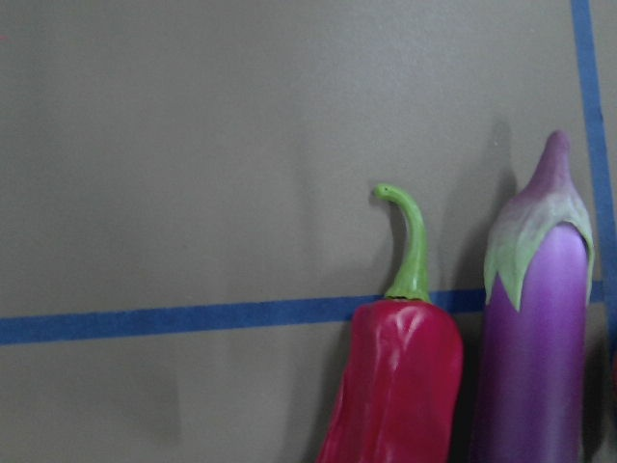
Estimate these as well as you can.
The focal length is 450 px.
* **the point at (294, 185) camera distance (m):** 0.18
* **which farther the point at (308, 135) vs the point at (526, 377):** point at (308, 135)
* **the point at (32, 217) observed depth (m):** 0.17
* **camera range to the point at (284, 43) (m):** 0.19
* **the point at (415, 68) observed depth (m):** 0.20
* **camera depth of the point at (551, 166) (m):** 0.17
